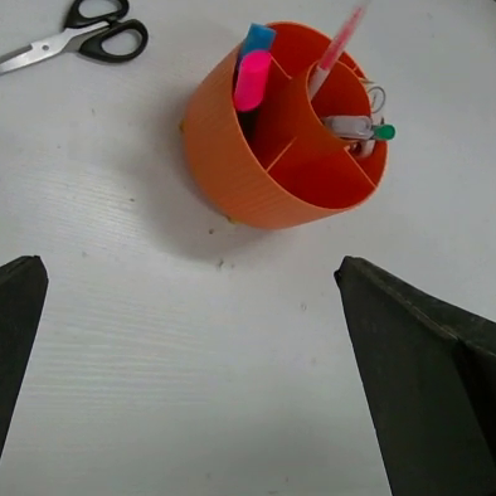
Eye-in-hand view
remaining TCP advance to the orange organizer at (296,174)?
18.3 cm along the approach axis.
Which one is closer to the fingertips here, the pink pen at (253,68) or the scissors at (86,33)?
Pretty sure it's the pink pen.
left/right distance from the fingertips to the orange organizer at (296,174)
7.4 cm right to line up with the orange organizer at (296,174).
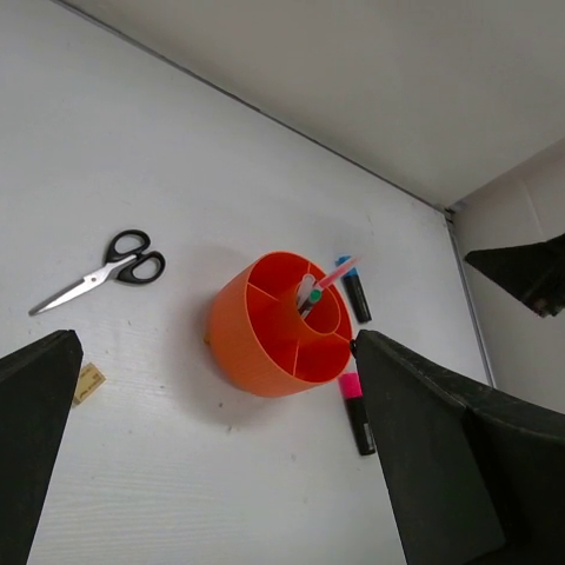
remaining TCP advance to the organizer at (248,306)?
20.7 cm along the approach axis.
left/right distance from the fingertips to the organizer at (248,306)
2.1 cm right to line up with the organizer at (248,306).
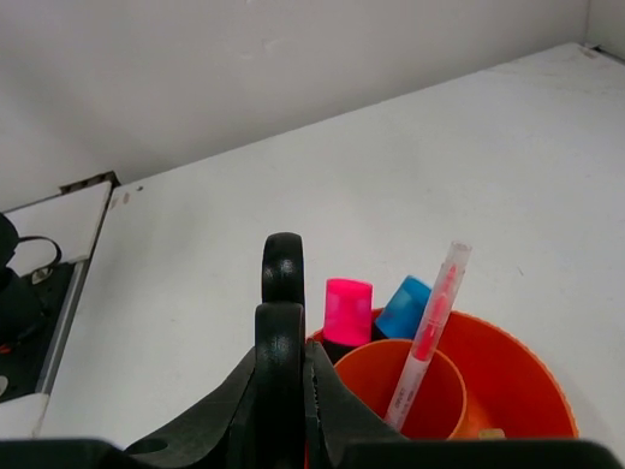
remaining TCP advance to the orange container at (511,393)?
3.2 cm along the approach axis.
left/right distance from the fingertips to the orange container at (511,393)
10.8 cm right to line up with the orange container at (511,393).
